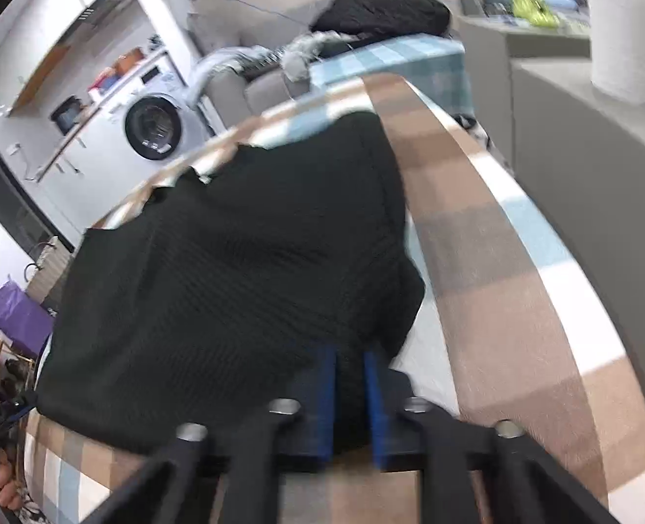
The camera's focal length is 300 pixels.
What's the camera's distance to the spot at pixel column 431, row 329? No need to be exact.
6 inches
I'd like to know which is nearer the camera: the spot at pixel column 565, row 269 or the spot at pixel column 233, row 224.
The spot at pixel column 565, row 269
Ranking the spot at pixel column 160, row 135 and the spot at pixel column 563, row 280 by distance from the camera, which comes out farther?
The spot at pixel column 160, row 135
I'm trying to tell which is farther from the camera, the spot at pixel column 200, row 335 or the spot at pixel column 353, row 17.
The spot at pixel column 353, row 17
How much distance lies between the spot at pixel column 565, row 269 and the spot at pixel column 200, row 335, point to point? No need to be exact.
9 inches
